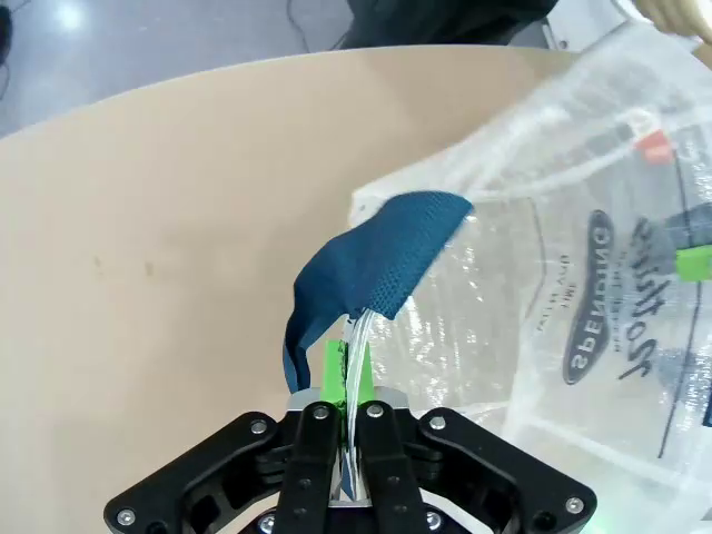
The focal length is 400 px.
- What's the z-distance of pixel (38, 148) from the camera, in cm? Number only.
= 33.8
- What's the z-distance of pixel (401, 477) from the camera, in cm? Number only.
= 8.3
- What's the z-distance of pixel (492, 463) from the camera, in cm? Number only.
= 8.7
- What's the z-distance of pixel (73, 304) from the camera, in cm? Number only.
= 34.7
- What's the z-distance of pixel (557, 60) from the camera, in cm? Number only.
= 47.1
